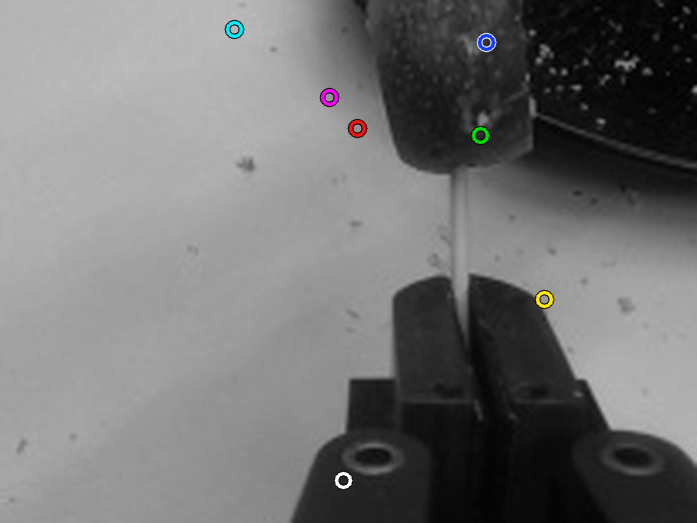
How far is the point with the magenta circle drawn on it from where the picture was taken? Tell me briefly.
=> 206mm or so.
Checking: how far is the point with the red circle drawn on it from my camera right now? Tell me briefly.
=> Around 198mm.
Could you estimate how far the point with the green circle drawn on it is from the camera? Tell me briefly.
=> Close to 93mm.
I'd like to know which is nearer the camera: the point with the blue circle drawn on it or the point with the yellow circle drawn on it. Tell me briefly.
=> The point with the blue circle drawn on it sits closer.
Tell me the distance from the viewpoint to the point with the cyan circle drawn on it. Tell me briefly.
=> Approximately 222mm.
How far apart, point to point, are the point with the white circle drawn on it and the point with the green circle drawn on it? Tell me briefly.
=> About 47mm apart.
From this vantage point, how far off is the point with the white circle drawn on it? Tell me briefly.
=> The point with the white circle drawn on it sits about 67mm away.
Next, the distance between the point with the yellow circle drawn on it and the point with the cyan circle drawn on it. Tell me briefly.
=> Approximately 123mm.
